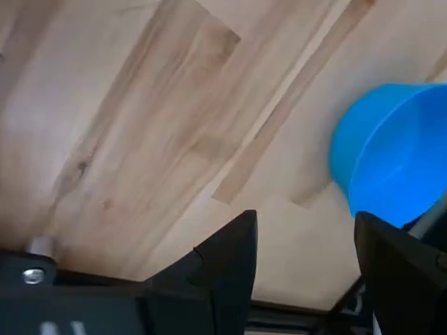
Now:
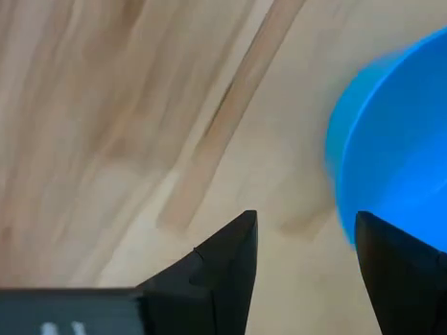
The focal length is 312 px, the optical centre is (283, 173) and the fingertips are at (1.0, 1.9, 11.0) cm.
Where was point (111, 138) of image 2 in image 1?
[195, 137]
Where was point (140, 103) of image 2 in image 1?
[218, 115]
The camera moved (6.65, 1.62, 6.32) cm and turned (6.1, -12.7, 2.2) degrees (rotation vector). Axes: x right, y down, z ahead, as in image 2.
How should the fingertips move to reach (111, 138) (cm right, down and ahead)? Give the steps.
Match in image 1: (195, 137)
Lens distortion: small
Corrected for the turn = (195, 137) rotated by (-6.1, 12.7, -2.2) degrees = (266, 173)
Shift in x = 266 − 111 = 155 px
Pixels from centre = 266 − 283 = -17 px
Depth = (focal length × move right − pixels from centre × move ahead) ÷ shift = (312 × 6.65 − (-17) × 6.32) ÷ 155 = (2074.8 − (-107.44)) ÷ 155 = 2182.24 ÷ 155 = 14.1 cm
Right of the camera = (x − centre x) × depth ÷ focal length = (111 − 283) × 14.1 ÷ 312 = -7.8 cm
Down from the camera = (y − centre y) × depth ÷ focal length = (138 − 173) × 14.1 ÷ 312 = -1.6 cm
Offset = (right, down, depth) − fingertips = (-7.8, -1.6, 14.1) − (1.0, 1.9, 11.0) = (-8.8, -3.5, 3.1) cm
Between the fingers? no
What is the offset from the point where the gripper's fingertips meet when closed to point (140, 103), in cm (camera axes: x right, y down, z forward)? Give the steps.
Match in image 1: (218, 115)
Lens distortion: small
Corrected for the turn = (218, 115) rotated by (-6.1, 12.7, -2.2) degrees = (287, 151)
Shift in x = 287 − 140 = 147 px
Pixels from centre = 287 − 283 = 4 px
Depth = (focal length × move right − pixels from centre × move ahead) ÷ shift = (312 × 6.65 − 4 × 6.32) ÷ 147 = (2074.8 − 25.28) ÷ 147 = 2049.52 ÷ 147 = 13.9 cm
Right of the camera = (x − centre x) × depth ÷ focal length = (140 − 283) × 13.9 ÷ 312 = -6.4 cm
Down from the camera = (y − centre y) × depth ÷ focal length = (103 − 173) × 13.9 ÷ 312 = -3.1 cm
Offset = (right, down, depth) − fingertips = (-6.4, -3.1, 13.9) − (1.0, 1.9, 11.0) = (-7.4, -5.0, 2.9) cm
Between the fingers? no
